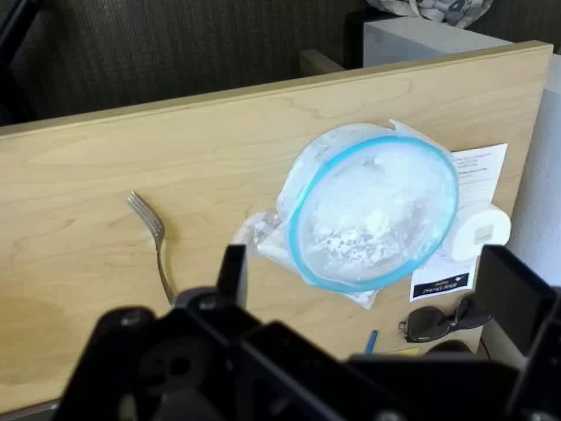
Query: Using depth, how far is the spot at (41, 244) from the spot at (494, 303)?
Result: 0.413m
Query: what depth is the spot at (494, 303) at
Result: 0.147m
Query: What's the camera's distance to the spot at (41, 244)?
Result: 0.422m
